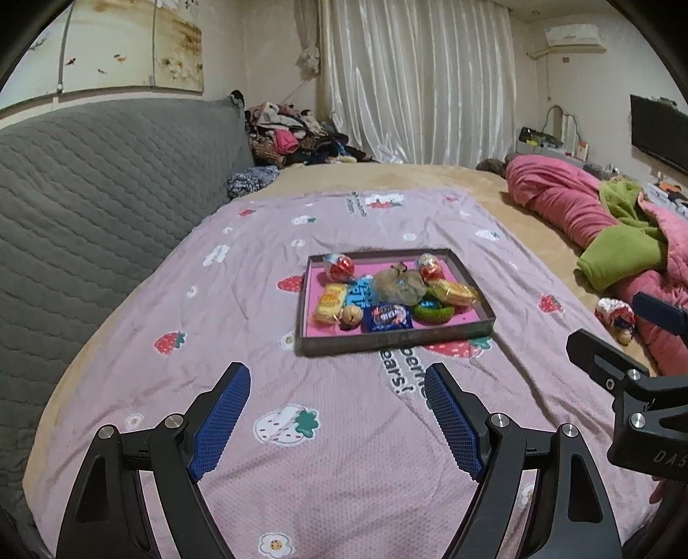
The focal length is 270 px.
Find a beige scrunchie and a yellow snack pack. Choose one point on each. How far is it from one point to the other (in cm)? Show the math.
Beige scrunchie: pixel (398, 285), depth ≈ 42.9 cm
Yellow snack pack: pixel (457, 293), depth ≈ 39.6 cm
Difference across the image ≈ 9.3 cm
Depth difference = 42.9 − 39.6 = 3.3 cm
Distance = √(difference across the image² + depth difference²) = √(9.3² + 3.3²) = 9.9 cm
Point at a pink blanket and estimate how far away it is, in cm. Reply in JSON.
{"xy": [353, 452], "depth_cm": 25.0}
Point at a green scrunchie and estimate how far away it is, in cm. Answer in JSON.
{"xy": [432, 311], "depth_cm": 40.0}
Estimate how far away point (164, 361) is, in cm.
34.4
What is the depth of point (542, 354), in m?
0.315
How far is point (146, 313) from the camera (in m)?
0.437
